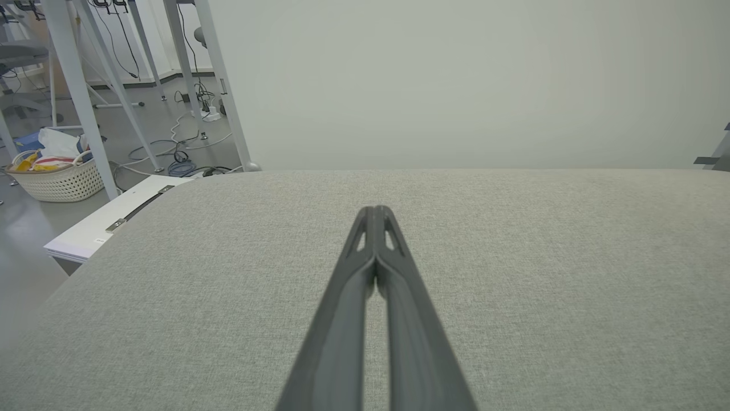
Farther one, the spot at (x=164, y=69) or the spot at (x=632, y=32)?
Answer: the spot at (x=164, y=69)
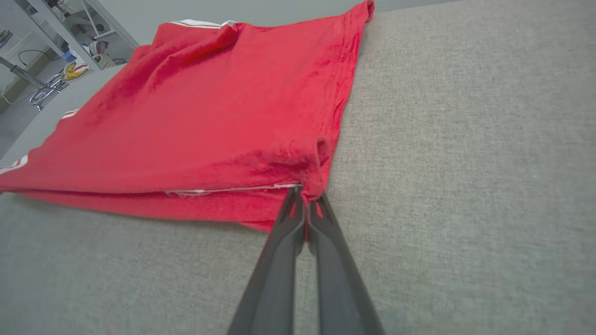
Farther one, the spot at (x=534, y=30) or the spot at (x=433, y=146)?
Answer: the spot at (x=534, y=30)
